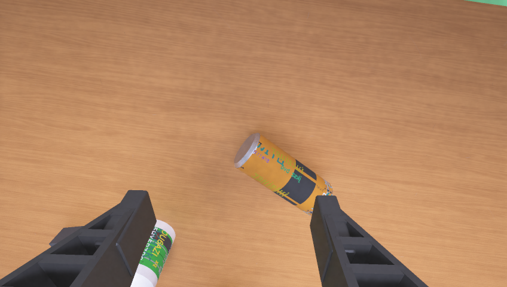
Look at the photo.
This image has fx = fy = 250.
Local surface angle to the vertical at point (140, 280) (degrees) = 37
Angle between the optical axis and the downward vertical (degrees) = 30
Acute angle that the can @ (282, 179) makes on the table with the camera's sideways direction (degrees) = 37
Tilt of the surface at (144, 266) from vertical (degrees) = 1
